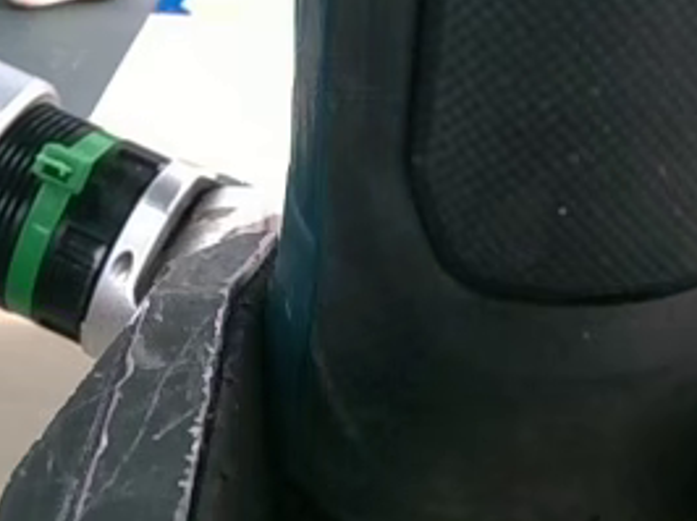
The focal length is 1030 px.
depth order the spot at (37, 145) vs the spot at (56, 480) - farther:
the spot at (37, 145)
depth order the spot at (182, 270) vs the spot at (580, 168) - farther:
the spot at (182, 270)
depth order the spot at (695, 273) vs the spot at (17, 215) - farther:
the spot at (17, 215)
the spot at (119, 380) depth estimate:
0.072 meters
